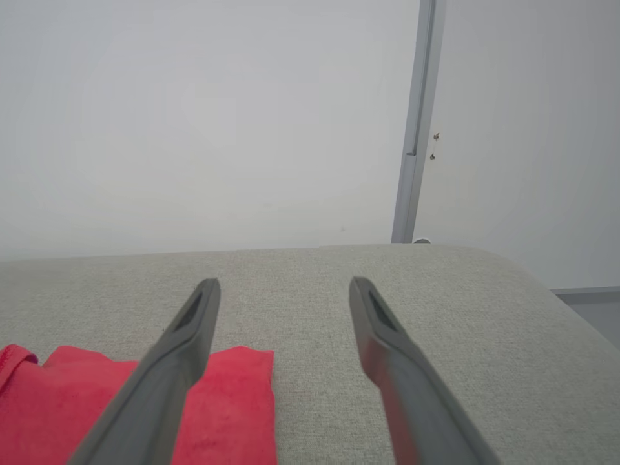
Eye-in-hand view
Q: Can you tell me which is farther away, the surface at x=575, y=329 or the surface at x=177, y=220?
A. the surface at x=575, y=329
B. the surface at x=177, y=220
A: B
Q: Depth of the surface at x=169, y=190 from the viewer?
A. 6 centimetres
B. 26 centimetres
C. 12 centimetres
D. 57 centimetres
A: D
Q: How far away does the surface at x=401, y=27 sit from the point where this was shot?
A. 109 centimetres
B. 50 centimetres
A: B
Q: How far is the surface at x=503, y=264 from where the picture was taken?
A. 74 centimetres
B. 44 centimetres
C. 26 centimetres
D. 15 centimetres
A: B
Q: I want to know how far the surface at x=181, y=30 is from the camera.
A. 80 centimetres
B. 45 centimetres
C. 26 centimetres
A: B
